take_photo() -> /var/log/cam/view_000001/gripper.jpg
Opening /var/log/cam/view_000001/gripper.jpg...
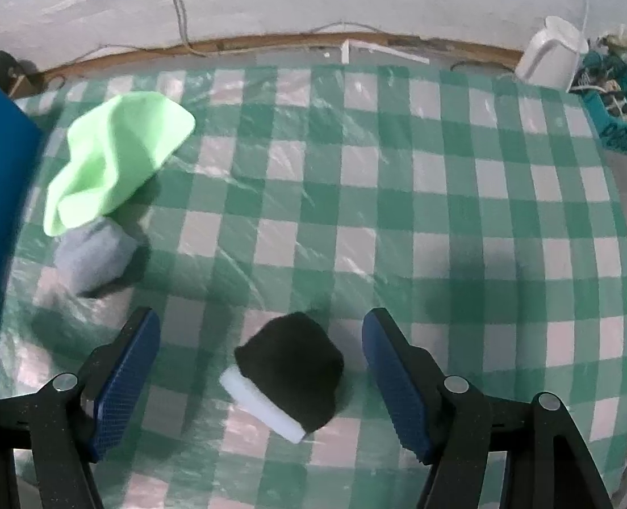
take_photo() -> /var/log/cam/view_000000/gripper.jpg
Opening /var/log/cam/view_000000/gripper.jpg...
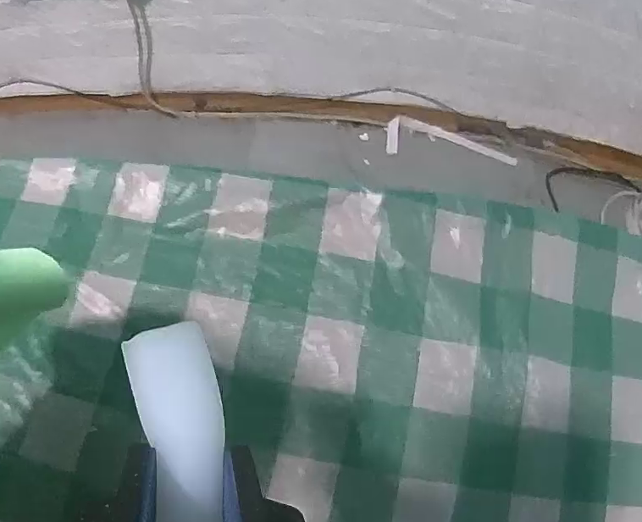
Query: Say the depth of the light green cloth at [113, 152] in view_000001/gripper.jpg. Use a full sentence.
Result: The light green cloth at [113, 152] in view_000001/gripper.jpg sits 22.9 cm from the camera.
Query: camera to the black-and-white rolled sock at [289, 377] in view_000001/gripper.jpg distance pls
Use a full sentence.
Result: The z-distance from the camera to the black-and-white rolled sock at [289, 377] in view_000001/gripper.jpg is 19.2 cm.
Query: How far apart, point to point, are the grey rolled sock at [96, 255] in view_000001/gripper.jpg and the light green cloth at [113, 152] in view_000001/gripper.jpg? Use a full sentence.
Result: distance from the grey rolled sock at [96, 255] in view_000001/gripper.jpg to the light green cloth at [113, 152] in view_000001/gripper.jpg is roughly 8.2 cm
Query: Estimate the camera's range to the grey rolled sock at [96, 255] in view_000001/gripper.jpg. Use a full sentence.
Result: The range from the camera to the grey rolled sock at [96, 255] in view_000001/gripper.jpg is 21.2 cm.
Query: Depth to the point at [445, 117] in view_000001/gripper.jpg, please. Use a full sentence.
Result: The camera depth at the point at [445, 117] in view_000001/gripper.jpg is 28.0 cm.
